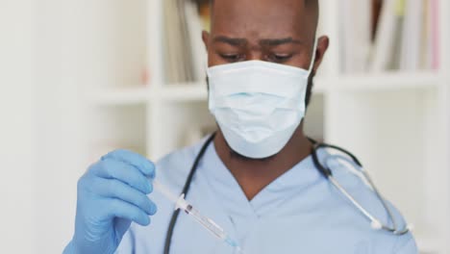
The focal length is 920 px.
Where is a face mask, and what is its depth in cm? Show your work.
Position in the image: (258, 104)
Edges: (217, 123), (307, 82)
Apparent size = √((307 − 217)² + (123 − 82)²) = 99 px
True size ≈ 14.6 cm
Depth = focal length × true size / apparent size = 920 × 14.6 / 99 = 135.7 cm
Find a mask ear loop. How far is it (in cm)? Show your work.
Position in the image: (312, 58)
Edges: (308, 76), (316, 38)
Apparent size = √((316 − 308)² + (76 − 38)²) = 39 px
True size ≈ 5.9 cm
Depth = focal length × true size / apparent size = 920 × 5.9 / 39 = 139.2 cm
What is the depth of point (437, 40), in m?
1.74
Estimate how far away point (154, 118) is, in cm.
197.3
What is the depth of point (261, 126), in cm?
136.8
